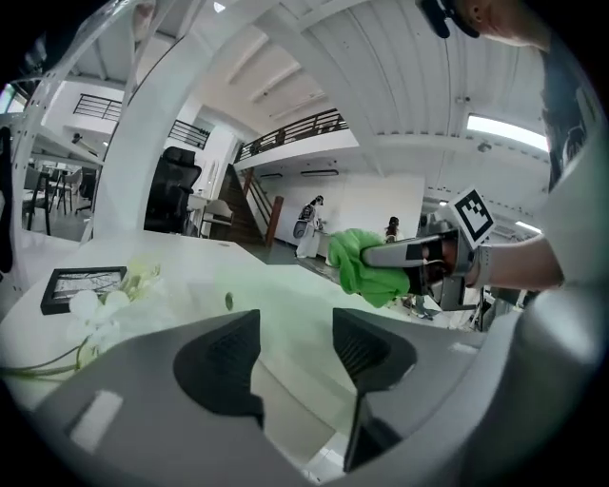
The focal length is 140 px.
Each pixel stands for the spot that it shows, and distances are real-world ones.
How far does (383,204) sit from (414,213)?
28.17 inches

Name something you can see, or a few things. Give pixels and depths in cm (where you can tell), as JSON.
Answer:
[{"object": "cloth", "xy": [366, 267], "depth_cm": 18.4}, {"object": "board", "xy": [277, 309]}]

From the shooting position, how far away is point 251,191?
14.726 feet

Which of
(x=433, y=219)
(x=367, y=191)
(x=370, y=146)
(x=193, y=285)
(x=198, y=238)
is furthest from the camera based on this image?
(x=367, y=191)

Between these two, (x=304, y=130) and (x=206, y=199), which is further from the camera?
(x=304, y=130)

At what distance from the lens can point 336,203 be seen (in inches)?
145.77

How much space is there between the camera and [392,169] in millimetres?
2861

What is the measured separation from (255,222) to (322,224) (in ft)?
6.120

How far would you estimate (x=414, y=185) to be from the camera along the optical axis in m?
2.642

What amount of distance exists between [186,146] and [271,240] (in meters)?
4.811

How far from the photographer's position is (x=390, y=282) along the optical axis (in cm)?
17.4

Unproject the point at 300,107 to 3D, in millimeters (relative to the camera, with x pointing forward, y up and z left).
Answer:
(4120, 4902, 18)

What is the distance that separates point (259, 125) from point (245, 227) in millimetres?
5022

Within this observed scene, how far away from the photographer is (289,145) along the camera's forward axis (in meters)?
3.385

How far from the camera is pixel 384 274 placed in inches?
6.84

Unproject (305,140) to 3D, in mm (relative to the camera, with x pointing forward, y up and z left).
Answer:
(3028, 2409, -125)

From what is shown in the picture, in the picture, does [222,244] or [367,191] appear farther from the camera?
[367,191]

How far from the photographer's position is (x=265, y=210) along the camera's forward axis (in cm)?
384.3
